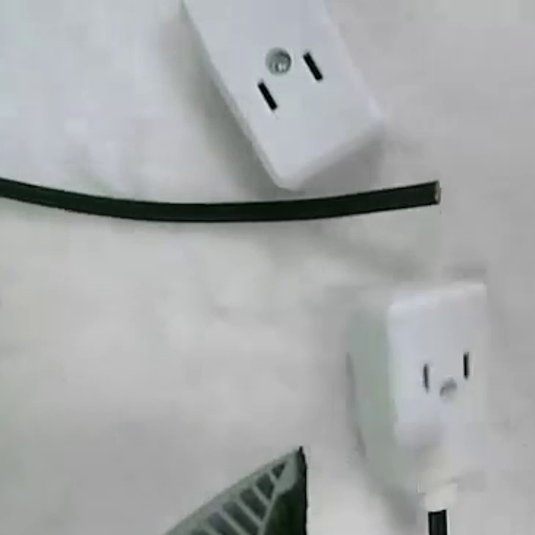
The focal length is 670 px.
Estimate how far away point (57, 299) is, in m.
0.165
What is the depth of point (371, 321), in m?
0.160
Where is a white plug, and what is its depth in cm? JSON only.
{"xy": [285, 74], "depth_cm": 14.6}
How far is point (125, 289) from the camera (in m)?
0.163
